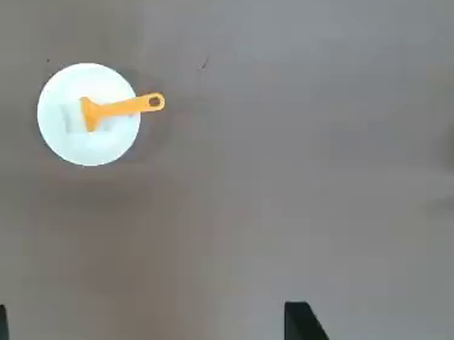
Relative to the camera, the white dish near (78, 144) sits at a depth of 57.1 centimeters.
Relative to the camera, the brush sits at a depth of 54.9 centimeters.
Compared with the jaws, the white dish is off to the left.
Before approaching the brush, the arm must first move 5.5 centimeters left and 5.0 centimeters up.
